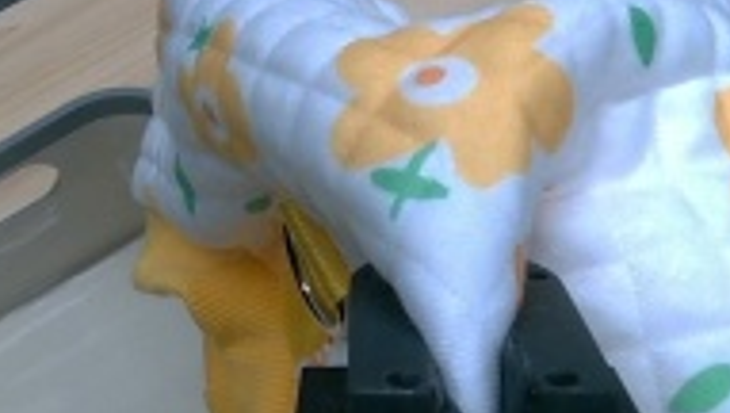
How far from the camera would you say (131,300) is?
37.2 cm

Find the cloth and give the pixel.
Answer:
(548, 181)

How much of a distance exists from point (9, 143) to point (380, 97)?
9.85 inches

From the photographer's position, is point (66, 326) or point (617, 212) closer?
point (617, 212)

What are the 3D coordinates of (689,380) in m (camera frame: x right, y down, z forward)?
(0.041, 0.022, 0.102)

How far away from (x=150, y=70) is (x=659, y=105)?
0.356 meters

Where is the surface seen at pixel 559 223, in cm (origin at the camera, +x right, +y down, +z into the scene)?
(2.7, 0.3, 11.6)

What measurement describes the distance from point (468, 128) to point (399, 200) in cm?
1.1

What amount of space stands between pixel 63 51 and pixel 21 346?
168 millimetres

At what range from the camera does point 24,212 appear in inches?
13.38

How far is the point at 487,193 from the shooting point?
93 millimetres

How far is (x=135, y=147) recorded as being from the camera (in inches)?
13.52

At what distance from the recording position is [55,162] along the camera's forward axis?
1.081ft

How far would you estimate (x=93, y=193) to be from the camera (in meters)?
0.352

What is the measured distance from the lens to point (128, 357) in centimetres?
35.9

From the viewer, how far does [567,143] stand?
0.109 m
